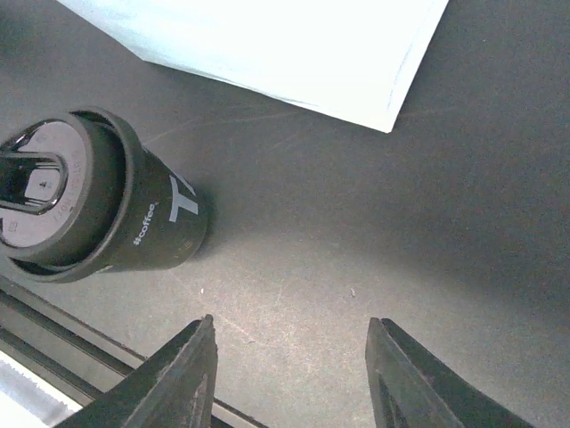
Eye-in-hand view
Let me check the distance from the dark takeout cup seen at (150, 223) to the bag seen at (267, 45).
4.0 in.
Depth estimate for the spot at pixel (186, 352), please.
2.9 in.
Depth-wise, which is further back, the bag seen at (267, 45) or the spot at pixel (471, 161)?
The spot at pixel (471, 161).
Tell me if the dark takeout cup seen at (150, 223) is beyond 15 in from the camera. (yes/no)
No.
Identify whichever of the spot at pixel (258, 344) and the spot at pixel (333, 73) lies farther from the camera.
The spot at pixel (258, 344).
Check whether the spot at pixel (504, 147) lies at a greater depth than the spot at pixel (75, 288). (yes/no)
No.
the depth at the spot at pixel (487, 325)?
7.4 in.
